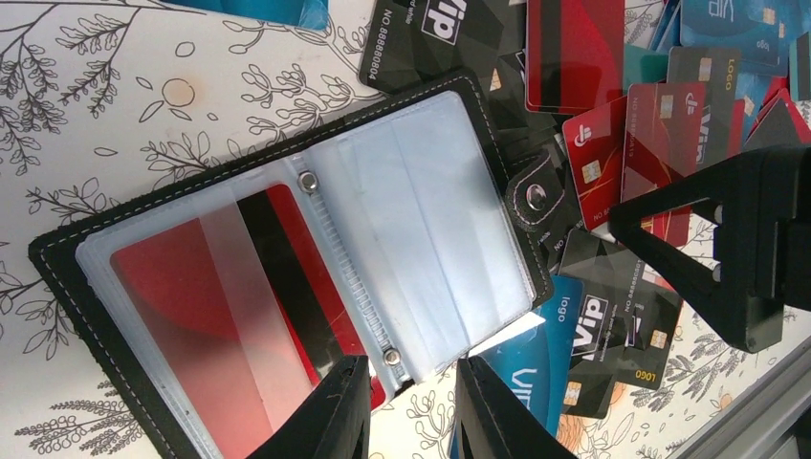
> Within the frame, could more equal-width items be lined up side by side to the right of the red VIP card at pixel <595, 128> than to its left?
no
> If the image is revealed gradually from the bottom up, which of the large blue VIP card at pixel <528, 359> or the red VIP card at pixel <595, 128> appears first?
the large blue VIP card
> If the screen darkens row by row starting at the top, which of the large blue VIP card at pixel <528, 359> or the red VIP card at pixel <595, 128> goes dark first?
the red VIP card
